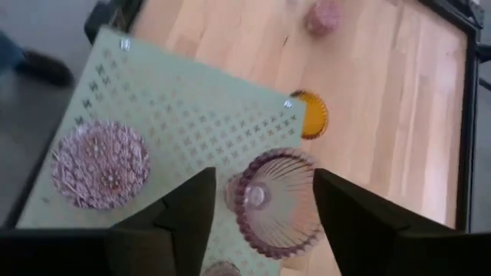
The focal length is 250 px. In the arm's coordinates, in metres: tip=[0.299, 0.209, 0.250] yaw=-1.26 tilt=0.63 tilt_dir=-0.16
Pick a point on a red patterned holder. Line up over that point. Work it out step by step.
Red patterned holder: at (101, 160)
Where the gripper would land: (238, 180)
Error right in the image ~ -0.084 m
Error up in the image ~ 0.012 m
Image right, in the arm's axes = (cos(yaw), sin(yaw)) = (cos(-1.26), sin(-1.26)) = (0.306, -0.952)
Image up, in the arm's axes = (-sin(yaw), cos(yaw)) = (0.952, 0.306)
Move = error right * image right + error up * image up = -0.084 * (0.306, -0.952) + 0.012 * (0.952, 0.306) = (-0.014, 0.084) m
Target = tip + move = (0.299, 0.209) + (-0.014, 0.084) = (0.285, 0.293) m
Length of the move = sqrt((-0.014)**2 + 0.084**2) = 0.085 m
Lined up already (within 0.02 m)? 0.085 >= 0.02, so no
